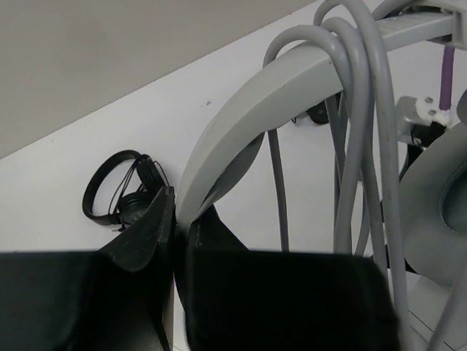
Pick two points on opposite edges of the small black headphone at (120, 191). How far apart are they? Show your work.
Real size ≈ 14.4 cm
Endpoints: (95, 221), (149, 157)
Apparent size = √((149 − 95)² + (221 − 157)²) = 84 px
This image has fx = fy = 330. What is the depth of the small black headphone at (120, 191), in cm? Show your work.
Distance from the camera = focal length × real size ÷ apparent size = 330 × 14.4 ÷ 84 = 56.6 cm
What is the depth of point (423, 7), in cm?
8.1
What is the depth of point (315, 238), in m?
0.49
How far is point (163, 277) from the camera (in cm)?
7.9
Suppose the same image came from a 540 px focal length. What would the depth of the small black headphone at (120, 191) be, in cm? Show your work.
Distance from the camera = focal length × real size ÷ apparent size = 540 × 14.4 ÷ 84 = 92.6 cm
